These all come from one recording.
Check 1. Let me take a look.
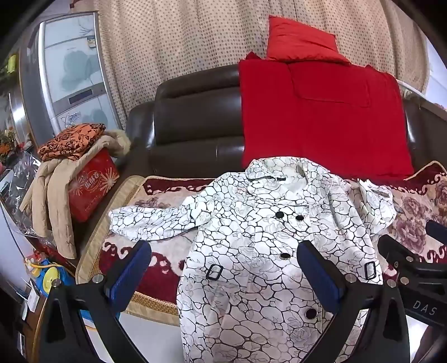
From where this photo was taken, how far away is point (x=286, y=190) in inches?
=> Around 19.4 in.
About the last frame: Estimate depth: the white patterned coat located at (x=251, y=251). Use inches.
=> Around 14.1 in.
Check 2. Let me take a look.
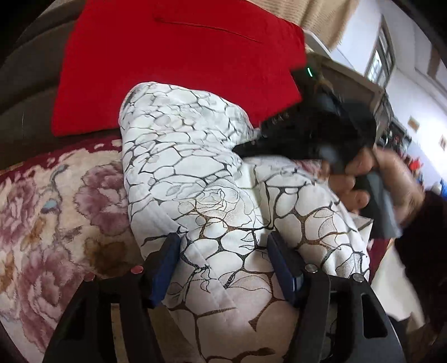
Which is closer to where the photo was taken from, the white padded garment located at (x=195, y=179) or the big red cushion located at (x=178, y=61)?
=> The white padded garment.
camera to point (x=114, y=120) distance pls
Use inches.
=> Around 11.1 in.
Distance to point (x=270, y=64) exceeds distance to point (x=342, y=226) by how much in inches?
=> Around 15.0 in.
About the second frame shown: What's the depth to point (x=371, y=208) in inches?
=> Around 4.3 in.
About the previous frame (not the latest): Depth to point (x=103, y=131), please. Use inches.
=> Around 22.0 in.
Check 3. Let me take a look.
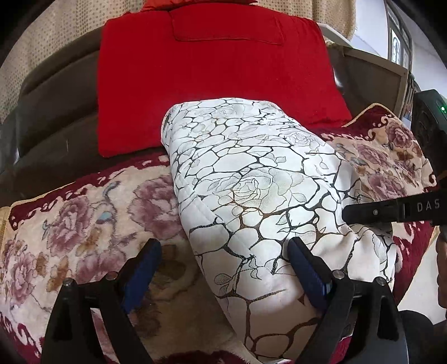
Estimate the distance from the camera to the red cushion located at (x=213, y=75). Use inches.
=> Around 14.4 in.
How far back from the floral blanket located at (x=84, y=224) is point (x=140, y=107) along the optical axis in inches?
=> Around 4.2 in.
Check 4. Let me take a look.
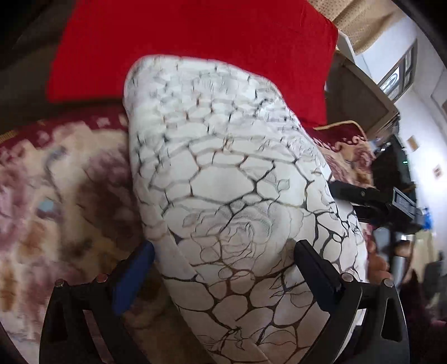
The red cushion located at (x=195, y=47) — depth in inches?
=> Around 9.9 in.
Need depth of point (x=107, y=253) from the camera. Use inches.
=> Around 5.8 in.
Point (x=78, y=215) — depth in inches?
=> Around 5.7 in.
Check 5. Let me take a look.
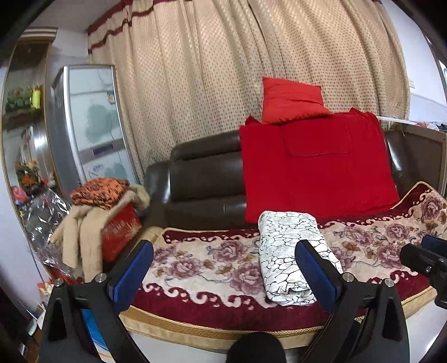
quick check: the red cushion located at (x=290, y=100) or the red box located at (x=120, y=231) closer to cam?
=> The red box.
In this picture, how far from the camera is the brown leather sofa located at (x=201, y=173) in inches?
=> Around 36.6 in.
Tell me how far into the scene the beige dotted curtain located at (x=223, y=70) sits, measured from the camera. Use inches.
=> Around 35.2 in.
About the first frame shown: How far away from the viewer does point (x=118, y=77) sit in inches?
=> Around 29.4 in.
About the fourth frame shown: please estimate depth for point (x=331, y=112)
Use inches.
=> Around 27.6 in.
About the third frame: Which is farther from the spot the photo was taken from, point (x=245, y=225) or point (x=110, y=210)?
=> Point (x=110, y=210).
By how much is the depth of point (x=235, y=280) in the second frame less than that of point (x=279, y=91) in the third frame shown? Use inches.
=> 13.6 in.
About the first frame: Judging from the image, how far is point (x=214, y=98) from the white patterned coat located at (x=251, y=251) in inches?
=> Around 24.4 in.
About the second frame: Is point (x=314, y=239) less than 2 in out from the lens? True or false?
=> False.
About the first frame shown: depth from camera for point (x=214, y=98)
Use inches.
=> Around 26.0 in.
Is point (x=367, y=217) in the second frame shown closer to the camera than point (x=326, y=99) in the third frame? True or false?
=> True.
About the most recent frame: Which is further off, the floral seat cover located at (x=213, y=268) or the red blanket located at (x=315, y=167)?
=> The red blanket.
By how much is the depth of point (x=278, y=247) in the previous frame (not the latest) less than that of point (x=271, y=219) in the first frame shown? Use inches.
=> 12.2 in.
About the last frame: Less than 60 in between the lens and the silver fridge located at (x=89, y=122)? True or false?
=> True.
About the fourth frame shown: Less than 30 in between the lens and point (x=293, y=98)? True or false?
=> True.
